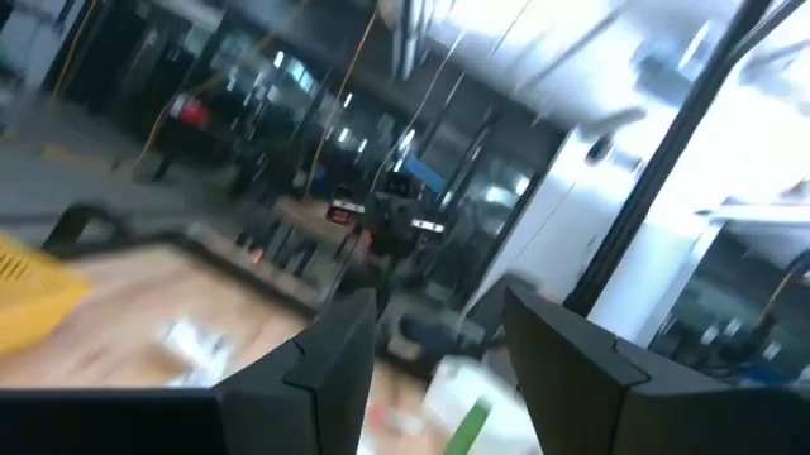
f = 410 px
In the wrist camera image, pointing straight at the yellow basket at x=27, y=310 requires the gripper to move down.
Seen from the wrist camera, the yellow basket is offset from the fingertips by 30.9 cm to the left.
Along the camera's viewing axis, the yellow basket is 31.8 cm out.
